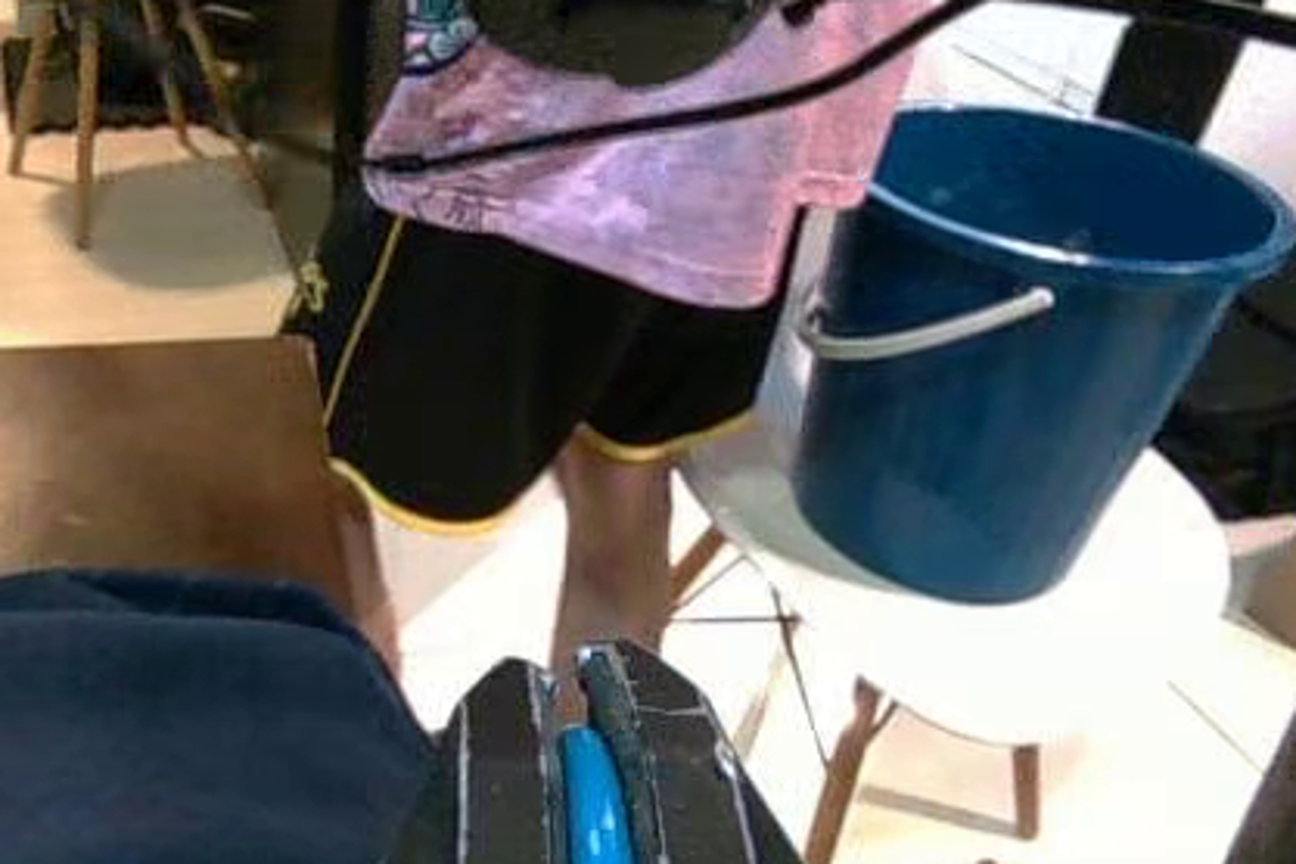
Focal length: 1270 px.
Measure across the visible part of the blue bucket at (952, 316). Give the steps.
Physical size: about 23.9 cm
Opposite edges: (838, 258), (1159, 423)
Size in pixels = sqrt((1159 - 838)^2 + (423 - 258)^2) = 361 px
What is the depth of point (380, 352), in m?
0.727
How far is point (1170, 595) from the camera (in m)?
0.952
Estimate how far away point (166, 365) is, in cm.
56.2
